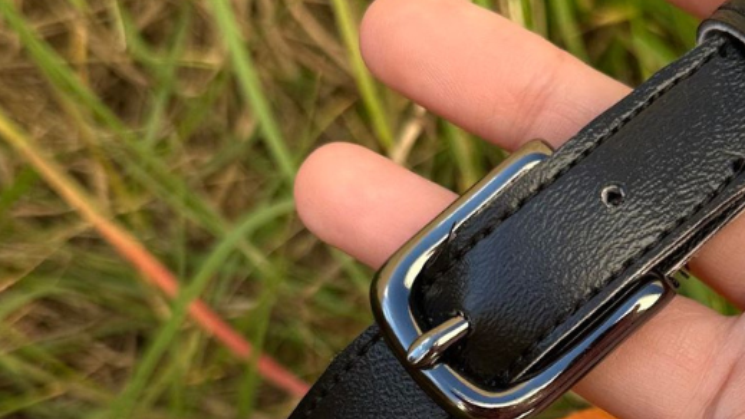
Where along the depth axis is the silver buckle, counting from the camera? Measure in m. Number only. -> 0.266
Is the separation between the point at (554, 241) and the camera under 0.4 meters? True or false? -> true
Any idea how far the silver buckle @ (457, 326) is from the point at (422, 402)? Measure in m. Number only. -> 0.015
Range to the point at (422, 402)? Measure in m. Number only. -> 0.273
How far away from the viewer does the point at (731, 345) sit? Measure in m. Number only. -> 0.300
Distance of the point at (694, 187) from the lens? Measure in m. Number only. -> 0.272
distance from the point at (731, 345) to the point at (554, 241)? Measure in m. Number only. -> 0.047
